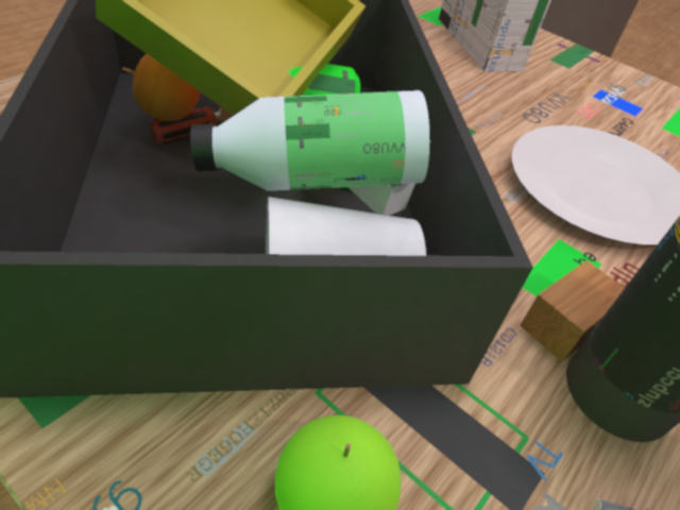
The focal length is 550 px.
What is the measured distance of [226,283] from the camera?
28.0cm

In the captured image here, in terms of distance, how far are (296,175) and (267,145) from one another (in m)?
0.03

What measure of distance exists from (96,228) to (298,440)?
257 millimetres

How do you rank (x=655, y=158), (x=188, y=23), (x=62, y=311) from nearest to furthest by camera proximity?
(x=62, y=311) → (x=188, y=23) → (x=655, y=158)

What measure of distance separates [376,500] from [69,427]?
0.619 ft

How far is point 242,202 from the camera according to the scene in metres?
0.48

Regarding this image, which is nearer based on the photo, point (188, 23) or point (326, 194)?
point (188, 23)

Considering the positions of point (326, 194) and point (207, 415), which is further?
point (326, 194)

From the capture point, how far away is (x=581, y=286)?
0.41 m

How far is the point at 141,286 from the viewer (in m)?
0.28

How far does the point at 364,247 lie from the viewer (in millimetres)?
349

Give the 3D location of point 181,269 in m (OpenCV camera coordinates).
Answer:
(-0.078, 0.007, 0.269)

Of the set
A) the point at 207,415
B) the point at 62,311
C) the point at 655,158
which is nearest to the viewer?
the point at 62,311

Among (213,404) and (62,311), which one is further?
(213,404)

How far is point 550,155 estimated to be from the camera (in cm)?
58.5

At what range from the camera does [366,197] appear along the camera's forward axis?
1.317ft

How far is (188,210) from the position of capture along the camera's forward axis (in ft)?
1.52

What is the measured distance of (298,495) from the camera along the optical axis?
0.27m

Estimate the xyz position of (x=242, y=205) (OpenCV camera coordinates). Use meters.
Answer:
(-0.084, -0.043, 0.476)

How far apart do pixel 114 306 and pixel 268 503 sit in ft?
0.46

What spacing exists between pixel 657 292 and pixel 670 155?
15.93 inches

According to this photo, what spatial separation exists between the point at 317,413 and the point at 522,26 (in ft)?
1.84

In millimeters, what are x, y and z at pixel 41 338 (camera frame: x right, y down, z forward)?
(-160, 45, 296)
